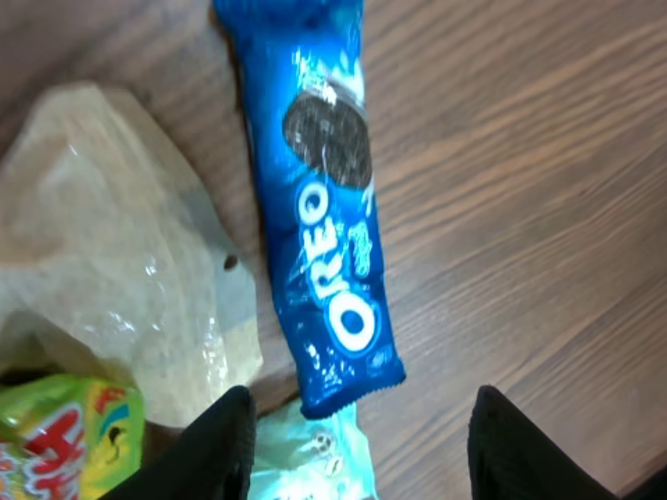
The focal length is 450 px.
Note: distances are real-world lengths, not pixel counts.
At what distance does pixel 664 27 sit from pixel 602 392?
0.248m

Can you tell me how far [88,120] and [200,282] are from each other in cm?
7.0

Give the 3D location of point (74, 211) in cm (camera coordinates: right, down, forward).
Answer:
(-8.4, -1.2, 15.1)

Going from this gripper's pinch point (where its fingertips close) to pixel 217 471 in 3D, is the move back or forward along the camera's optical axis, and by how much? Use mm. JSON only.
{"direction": "back", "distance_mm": 20}

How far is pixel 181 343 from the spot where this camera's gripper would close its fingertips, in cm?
11.6

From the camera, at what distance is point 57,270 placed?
156 millimetres

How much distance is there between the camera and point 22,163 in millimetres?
149

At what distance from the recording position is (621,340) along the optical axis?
1.028 feet

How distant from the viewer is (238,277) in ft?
0.655

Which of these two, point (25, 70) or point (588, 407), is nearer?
point (25, 70)

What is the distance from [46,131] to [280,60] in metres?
0.082

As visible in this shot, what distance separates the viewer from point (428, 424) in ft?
0.966

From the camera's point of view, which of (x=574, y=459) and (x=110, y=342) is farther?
(x=574, y=459)

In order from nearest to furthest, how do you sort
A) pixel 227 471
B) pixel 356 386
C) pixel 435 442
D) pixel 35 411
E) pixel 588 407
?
1. pixel 227 471
2. pixel 35 411
3. pixel 356 386
4. pixel 435 442
5. pixel 588 407

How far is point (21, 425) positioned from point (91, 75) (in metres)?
0.137

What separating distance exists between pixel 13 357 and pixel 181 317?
0.069 metres

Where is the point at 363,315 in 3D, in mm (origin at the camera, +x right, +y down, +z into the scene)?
(14, 31, 213)

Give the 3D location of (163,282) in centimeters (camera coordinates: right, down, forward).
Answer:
(-6.4, 1.2, 17.2)

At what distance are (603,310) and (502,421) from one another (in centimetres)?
27.5

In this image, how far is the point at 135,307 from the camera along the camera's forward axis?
17.2cm

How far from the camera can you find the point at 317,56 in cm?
17.2

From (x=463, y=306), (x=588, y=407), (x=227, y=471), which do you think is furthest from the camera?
(x=588, y=407)

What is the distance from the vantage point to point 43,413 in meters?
0.171

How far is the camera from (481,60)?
0.221 meters

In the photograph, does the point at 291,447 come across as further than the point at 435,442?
No

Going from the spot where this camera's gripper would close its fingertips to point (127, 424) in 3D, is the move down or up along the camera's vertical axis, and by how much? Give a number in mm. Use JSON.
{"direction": "down", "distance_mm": 46}

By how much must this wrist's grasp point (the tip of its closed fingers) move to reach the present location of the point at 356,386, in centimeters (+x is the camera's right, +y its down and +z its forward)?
(0.8, 3.4, 12.8)
